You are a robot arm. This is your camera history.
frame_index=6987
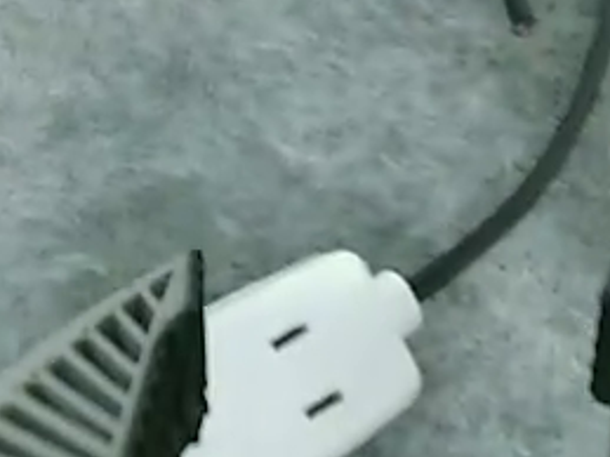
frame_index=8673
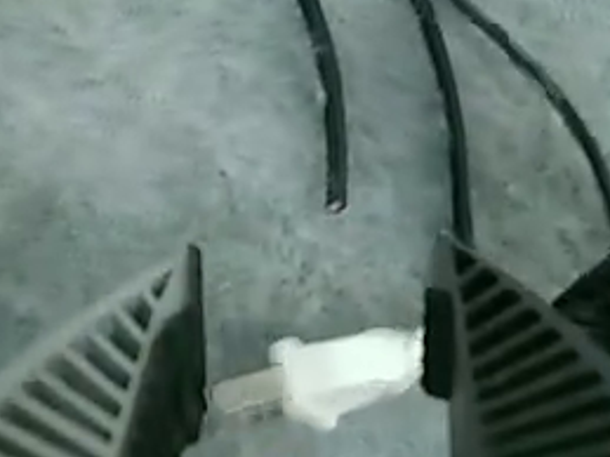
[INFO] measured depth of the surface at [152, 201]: 8 in.
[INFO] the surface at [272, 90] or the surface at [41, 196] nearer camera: The surface at [41, 196].
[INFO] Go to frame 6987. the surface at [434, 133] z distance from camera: 7 in.
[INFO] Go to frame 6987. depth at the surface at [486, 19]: 8 in.
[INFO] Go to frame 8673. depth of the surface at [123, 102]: 8 in.
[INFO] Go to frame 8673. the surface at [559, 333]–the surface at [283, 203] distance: 5 in.
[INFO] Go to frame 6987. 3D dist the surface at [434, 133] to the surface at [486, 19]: 1 in.
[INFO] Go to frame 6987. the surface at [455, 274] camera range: 7 in.
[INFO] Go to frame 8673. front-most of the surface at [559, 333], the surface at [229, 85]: The surface at [559, 333].
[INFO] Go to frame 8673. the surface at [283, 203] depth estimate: 9 in.
